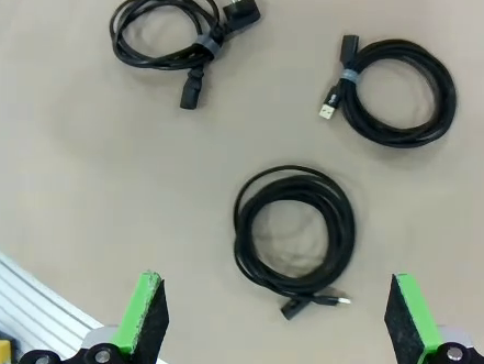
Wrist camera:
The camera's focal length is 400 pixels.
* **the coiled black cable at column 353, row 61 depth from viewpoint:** 39.5 cm
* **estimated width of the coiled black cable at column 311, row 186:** 12.0 cm
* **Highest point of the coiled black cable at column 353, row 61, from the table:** 2.5 cm
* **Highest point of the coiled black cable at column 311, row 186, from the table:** 3.2 cm
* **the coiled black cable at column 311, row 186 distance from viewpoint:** 39.8 cm
